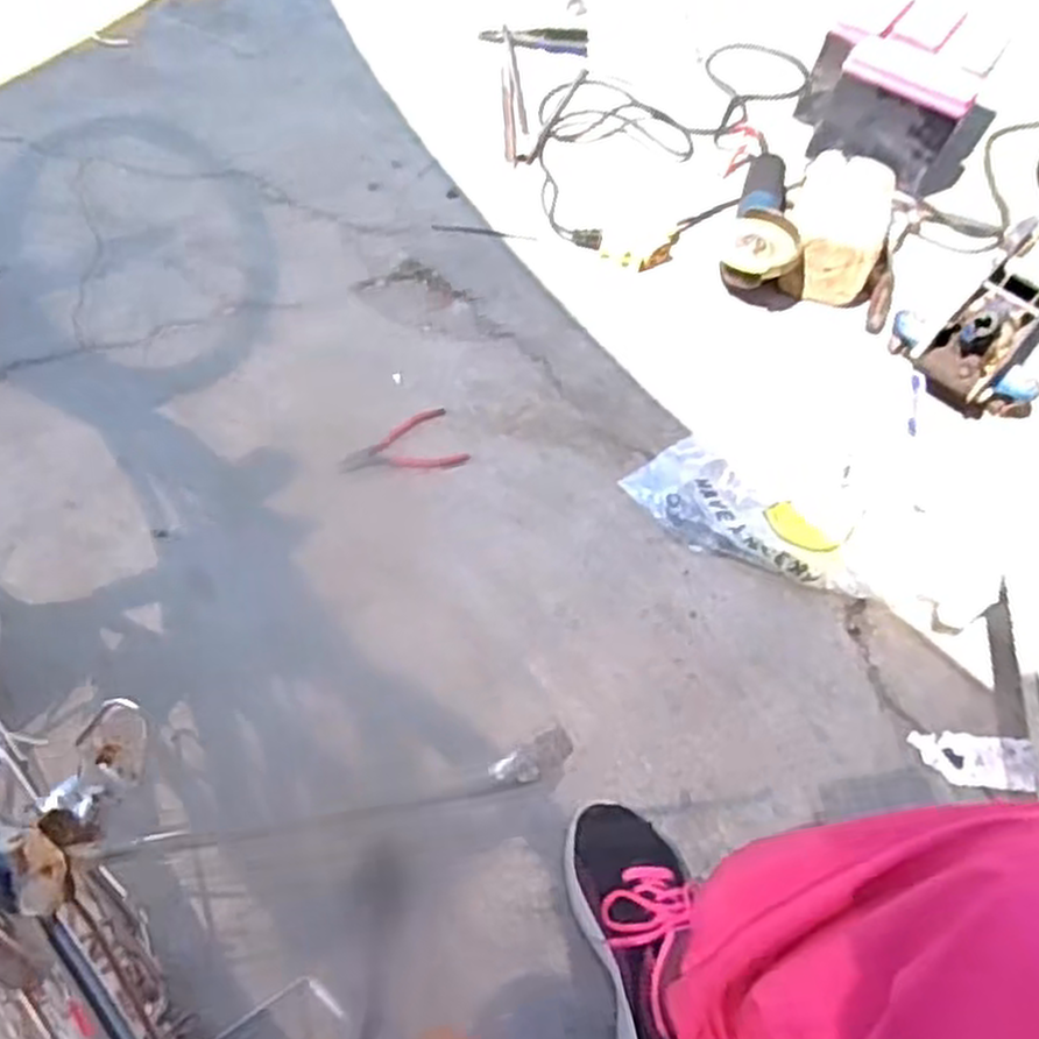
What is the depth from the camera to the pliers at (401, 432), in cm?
107.0
